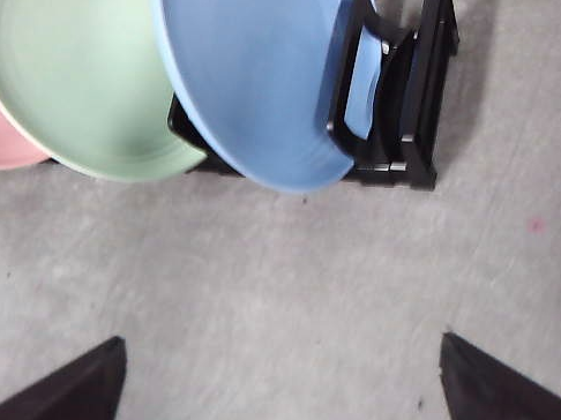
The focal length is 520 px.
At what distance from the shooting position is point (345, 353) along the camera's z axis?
1.144ft

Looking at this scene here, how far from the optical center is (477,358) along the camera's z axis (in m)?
0.104

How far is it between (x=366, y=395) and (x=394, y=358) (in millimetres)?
30

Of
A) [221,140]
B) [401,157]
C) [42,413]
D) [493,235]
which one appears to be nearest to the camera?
[42,413]

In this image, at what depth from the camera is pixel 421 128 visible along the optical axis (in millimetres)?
309

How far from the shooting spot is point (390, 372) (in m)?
0.334

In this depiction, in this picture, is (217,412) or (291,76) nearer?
(291,76)

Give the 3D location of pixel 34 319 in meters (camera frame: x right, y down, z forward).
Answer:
(-0.219, 0.097, 0.464)

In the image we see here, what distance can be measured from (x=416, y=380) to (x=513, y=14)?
26.7 centimetres

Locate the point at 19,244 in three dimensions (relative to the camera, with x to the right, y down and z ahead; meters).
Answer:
(-0.250, 0.033, 0.501)

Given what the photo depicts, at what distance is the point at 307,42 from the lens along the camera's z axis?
348 mm

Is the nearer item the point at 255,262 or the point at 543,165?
the point at 543,165

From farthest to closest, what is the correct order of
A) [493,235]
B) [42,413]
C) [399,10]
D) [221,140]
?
[399,10]
[493,235]
[221,140]
[42,413]

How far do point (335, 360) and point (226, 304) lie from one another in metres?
0.094

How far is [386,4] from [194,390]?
0.337 meters

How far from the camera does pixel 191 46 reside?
27.6 cm

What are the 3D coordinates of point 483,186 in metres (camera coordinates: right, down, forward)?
(0.136, -0.016, 0.350)

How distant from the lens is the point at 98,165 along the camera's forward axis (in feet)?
1.208

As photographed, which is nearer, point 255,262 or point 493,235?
point 493,235

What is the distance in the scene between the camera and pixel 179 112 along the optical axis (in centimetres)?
38.0

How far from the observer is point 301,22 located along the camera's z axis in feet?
1.135

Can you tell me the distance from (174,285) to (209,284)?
32 millimetres

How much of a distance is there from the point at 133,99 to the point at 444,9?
234 mm
